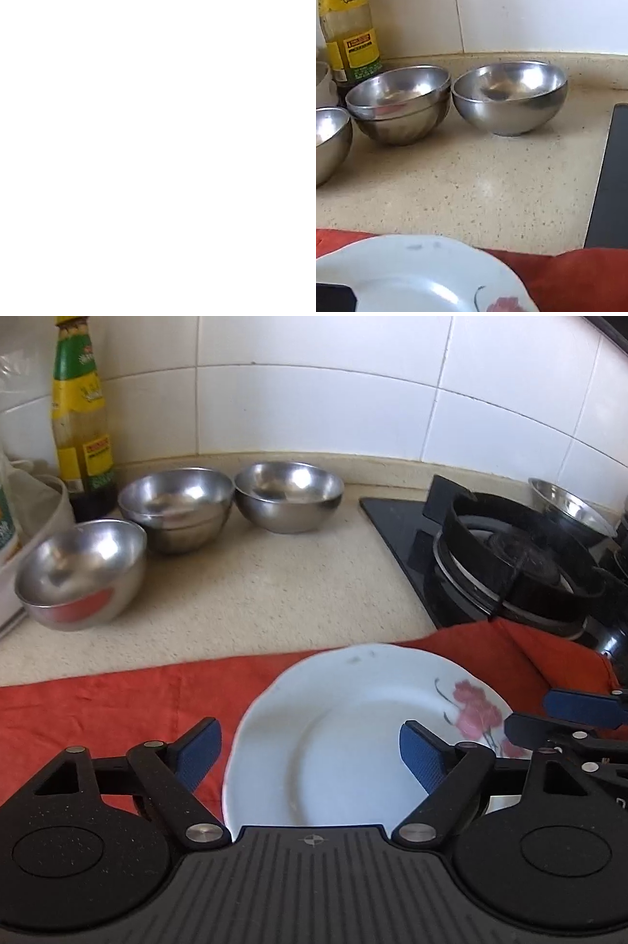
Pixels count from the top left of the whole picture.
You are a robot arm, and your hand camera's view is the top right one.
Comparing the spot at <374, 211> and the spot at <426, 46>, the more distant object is the spot at <426, 46>.
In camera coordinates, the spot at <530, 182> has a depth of 0.344 m.
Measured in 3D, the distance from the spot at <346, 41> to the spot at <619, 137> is 0.352 m.
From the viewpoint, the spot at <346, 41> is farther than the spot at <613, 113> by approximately 0.088 m.
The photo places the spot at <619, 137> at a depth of 0.377 m.
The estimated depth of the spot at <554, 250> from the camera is 0.271 m.
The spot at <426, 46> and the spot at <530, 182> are 0.307 m apart.
